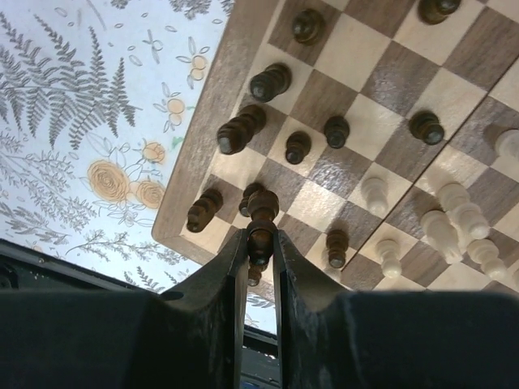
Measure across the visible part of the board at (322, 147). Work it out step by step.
Physical size ≈ 19.0 cm
Edge pixels: (182, 147), (492, 147)
Size in pixels = 492 − 182 = 310 px
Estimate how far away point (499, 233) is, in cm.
19.9
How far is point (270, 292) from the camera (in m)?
0.262
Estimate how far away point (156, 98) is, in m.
0.232
